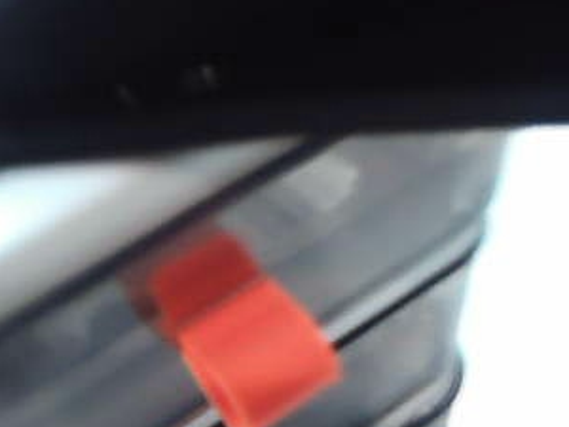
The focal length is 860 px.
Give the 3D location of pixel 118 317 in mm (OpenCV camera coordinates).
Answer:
(-19, 12, 99)

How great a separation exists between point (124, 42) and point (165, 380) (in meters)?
0.052

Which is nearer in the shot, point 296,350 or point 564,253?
point 296,350

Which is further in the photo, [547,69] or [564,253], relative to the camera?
[564,253]

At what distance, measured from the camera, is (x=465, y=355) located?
0.843 ft

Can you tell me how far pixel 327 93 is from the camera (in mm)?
85

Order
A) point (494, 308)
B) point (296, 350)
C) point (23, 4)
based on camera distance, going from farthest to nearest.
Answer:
1. point (494, 308)
2. point (296, 350)
3. point (23, 4)

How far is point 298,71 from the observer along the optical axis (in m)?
0.084

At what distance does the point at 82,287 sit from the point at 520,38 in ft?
0.164

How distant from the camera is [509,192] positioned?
296 millimetres

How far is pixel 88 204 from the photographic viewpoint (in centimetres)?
8.3

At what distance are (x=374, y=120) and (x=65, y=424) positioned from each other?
2.16 inches

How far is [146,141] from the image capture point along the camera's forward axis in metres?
0.085

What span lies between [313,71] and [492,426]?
181 mm

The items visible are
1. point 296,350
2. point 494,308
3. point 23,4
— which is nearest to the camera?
point 23,4

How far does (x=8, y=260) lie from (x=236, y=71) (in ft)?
0.094

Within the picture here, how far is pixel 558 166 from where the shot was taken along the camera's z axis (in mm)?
303

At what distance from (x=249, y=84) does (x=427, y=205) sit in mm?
54

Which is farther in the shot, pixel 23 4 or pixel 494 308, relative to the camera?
pixel 494 308

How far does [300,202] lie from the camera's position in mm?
108

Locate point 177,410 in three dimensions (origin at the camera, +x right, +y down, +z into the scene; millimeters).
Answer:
(-15, 28, 122)

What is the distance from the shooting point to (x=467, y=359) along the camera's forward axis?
256 mm

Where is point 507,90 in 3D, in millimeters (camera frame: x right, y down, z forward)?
(21, -12, 85)
